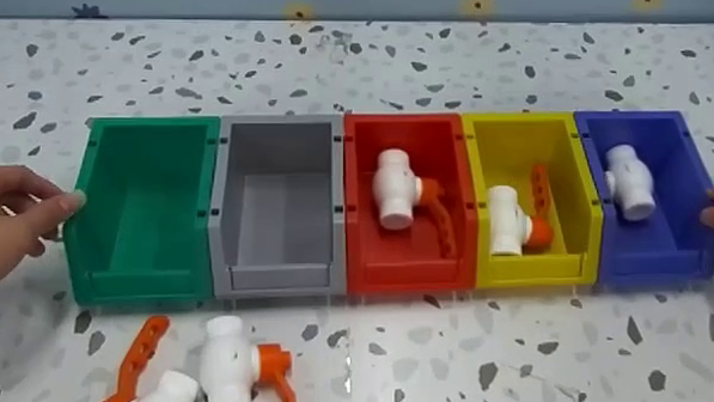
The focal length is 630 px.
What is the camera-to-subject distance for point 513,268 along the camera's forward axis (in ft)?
1.702

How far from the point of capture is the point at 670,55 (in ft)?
2.402

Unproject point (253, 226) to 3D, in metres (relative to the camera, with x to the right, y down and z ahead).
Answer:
(-0.092, 0.024, 0.583)

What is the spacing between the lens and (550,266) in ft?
1.704

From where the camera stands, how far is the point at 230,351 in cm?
47.2

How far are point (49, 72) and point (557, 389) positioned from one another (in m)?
0.606

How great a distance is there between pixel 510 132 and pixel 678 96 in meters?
0.236

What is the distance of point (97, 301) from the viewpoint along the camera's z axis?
0.522 m

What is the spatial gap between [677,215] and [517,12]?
33.2 centimetres

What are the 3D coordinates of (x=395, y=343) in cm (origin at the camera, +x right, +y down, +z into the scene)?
(3.2, 11.7, 51.4)

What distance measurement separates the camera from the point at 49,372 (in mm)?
510

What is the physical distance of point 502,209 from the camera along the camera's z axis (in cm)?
54.5

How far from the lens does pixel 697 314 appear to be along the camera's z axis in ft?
1.723

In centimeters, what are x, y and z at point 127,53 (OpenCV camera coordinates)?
(-25.1, -16.2, 72.8)

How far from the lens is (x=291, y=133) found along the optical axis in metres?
0.613
